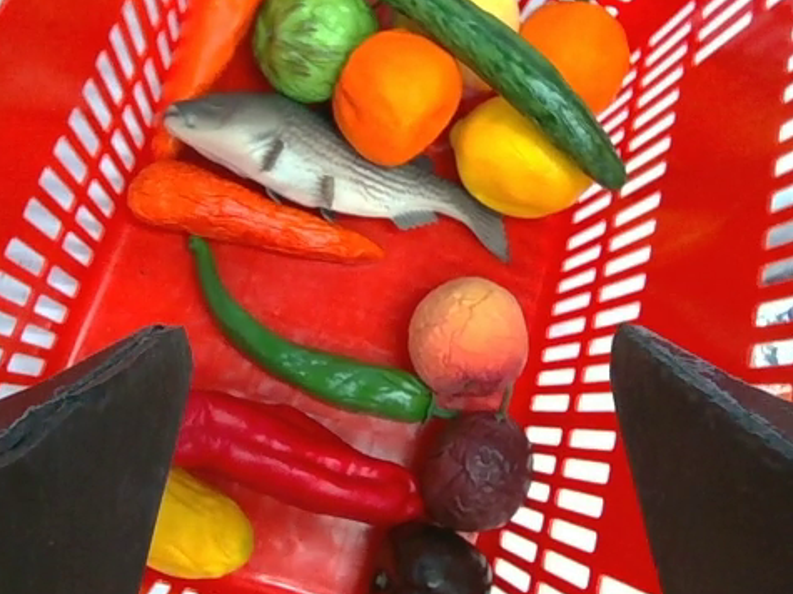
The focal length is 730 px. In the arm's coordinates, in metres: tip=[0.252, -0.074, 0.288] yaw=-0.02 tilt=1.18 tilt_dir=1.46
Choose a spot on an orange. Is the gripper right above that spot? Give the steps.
Orange: pixel (398, 85)
Spot straight below the gripper: (301, 421)
Offset right in the image ~ 0.036 m
Offset up in the image ~ 0.163 m
Image right, in the arm's axes = (cos(yaw), sin(yaw)) = (cos(-0.02), sin(-0.02)) = (1.000, -0.020)
Image up, in the arm's axes = (-sin(yaw), cos(yaw)) = (0.020, 1.000)
Move = offset right * image right + offset up * image up = 0.036 * (1.000, -0.020) + 0.163 * (0.020, 1.000) = (0.039, 0.162) m
Target = tip + move = (0.252, -0.074) + (0.039, 0.162) = (0.291, 0.088) m
Length of the move = sqrt(0.039**2 + 0.162**2) = 0.167 m
Lined up (within 0.02 m)? 0.167 >= 0.02, so no
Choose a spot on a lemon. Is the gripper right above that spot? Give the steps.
Lemon: pixel (521, 177)
Spot straight below the gripper: (301, 421)
Offset right in the image ~ 0.112 m
Offset up in the image ~ 0.132 m
Image right, in the arm's axes = (cos(yaw), sin(yaw)) = (cos(-0.02), sin(-0.02)) = (1.000, -0.020)
Image up, in the arm's axes = (-sin(yaw), cos(yaw)) = (0.020, 1.000)
Move = offset right * image right + offset up * image up = 0.112 * (1.000, -0.020) + 0.132 * (0.020, 1.000) = (0.115, 0.130) m
Target = tip + move = (0.252, -0.074) + (0.115, 0.130) = (0.367, 0.056) m
Length of the move = sqrt(0.115**2 + 0.130**2) = 0.174 m
Lined up (within 0.02 m)? 0.174 >= 0.02, so no
